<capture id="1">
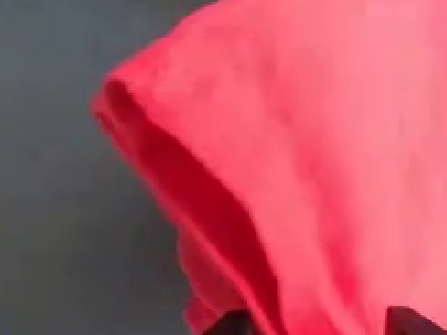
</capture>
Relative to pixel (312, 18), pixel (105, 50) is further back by 4.3 centimeters.
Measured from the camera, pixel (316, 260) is 11.0 centimeters away.
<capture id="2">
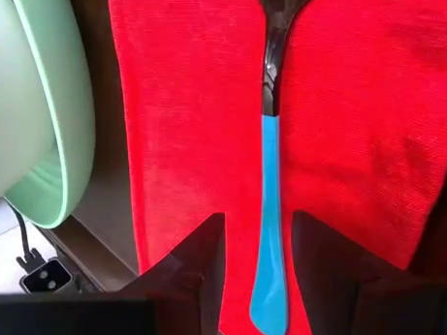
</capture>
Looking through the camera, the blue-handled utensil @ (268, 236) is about 12.0 centimeters away.
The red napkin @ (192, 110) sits 12.2 centimeters from the camera.
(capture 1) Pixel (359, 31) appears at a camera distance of 12.5 centimeters.
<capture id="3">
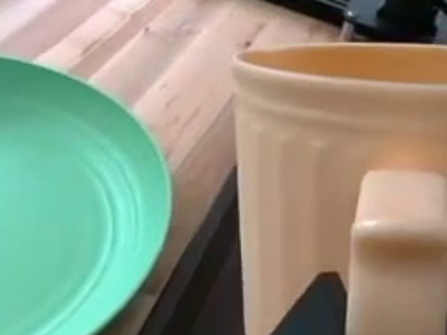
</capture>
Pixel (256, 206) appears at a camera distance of 12.6 centimeters.
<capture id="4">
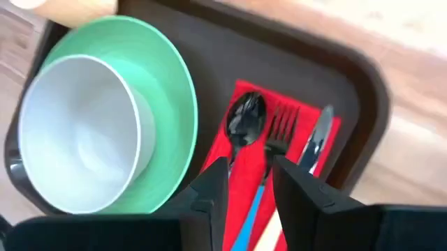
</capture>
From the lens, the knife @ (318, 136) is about 22.7 centimeters away.
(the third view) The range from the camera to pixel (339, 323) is 8.0 centimeters.
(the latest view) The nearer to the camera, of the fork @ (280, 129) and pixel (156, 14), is the fork @ (280, 129).
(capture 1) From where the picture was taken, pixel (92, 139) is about 16.5 centimeters away.
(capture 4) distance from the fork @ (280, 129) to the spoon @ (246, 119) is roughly 3.8 centimeters
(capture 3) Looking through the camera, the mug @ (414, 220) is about 7.7 centimeters away.
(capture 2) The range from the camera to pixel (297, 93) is 9.2 centimeters.
